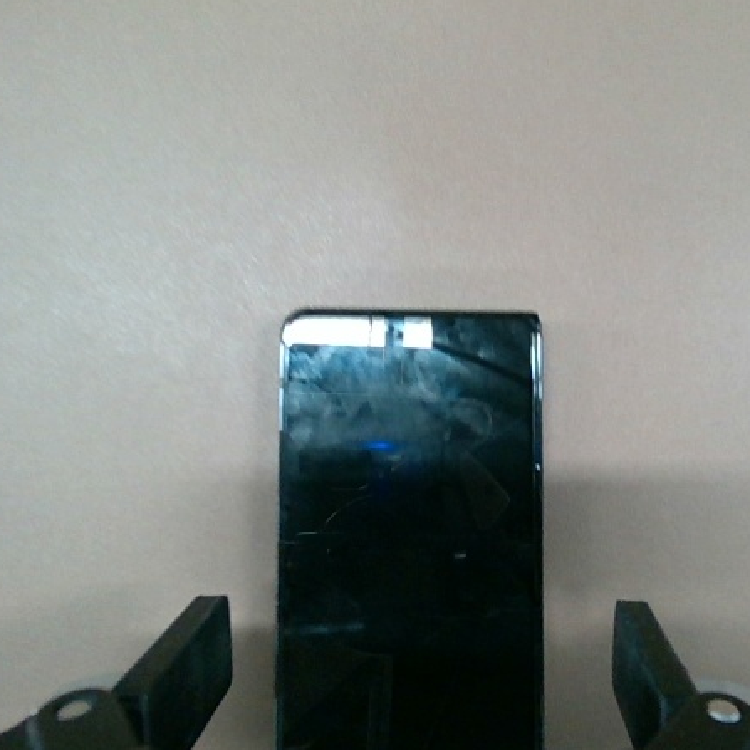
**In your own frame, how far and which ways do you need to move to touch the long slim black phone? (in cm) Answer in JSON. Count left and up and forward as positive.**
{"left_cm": 0.4, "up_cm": 1.8, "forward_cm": 0.2}

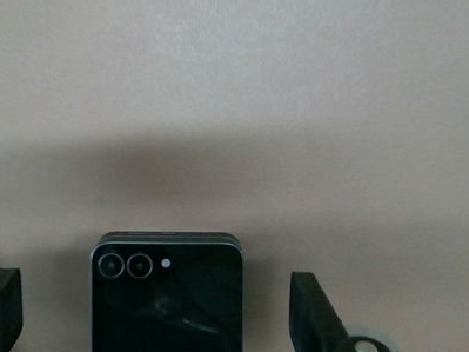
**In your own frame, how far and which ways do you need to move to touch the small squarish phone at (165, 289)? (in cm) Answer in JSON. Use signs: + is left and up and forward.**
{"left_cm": -0.1, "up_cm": -2.5, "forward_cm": 4.5}

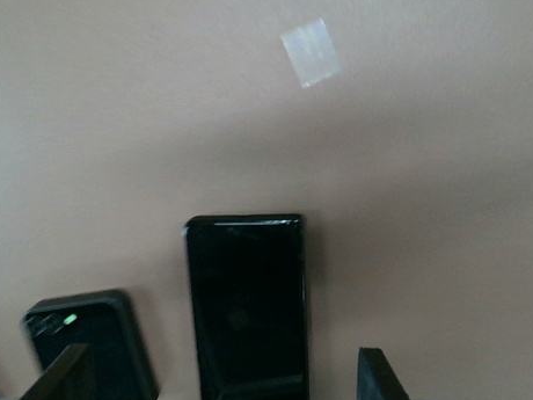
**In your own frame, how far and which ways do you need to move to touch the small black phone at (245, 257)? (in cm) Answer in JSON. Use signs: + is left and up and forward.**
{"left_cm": -0.4, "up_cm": 1.2, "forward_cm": 10.0}

